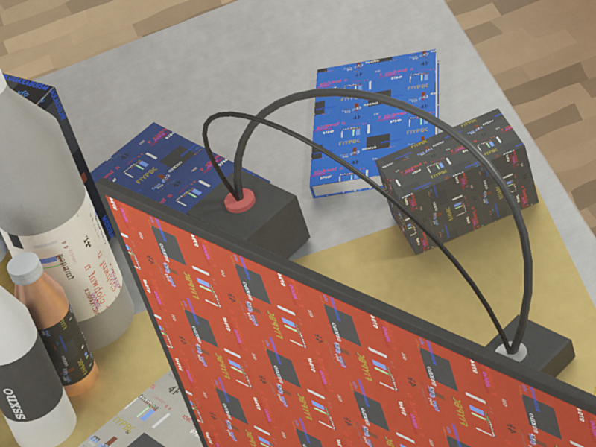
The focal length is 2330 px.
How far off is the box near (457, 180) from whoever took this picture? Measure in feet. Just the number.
7.1
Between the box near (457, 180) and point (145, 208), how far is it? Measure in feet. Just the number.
1.8
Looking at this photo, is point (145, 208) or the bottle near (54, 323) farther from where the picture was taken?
bottle near (54, 323)
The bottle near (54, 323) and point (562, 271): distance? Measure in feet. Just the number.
1.5
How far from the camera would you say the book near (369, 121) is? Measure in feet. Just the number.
7.7
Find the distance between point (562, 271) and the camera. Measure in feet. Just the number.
7.0
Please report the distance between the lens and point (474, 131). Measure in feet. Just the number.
7.3
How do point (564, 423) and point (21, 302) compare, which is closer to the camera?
point (564, 423)
